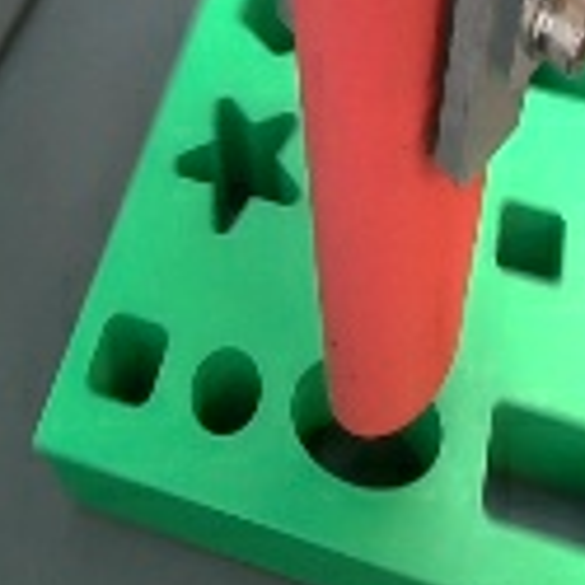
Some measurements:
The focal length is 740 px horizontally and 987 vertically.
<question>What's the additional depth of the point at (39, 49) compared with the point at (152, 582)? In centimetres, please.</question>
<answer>11.6 centimeters</answer>
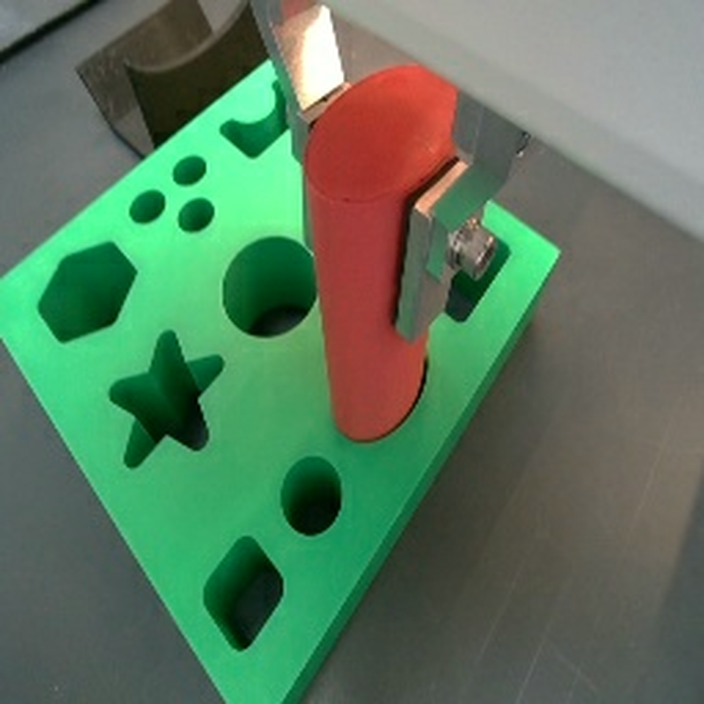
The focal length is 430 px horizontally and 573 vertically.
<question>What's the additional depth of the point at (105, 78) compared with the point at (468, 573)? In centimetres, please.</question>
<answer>13.3 centimeters</answer>
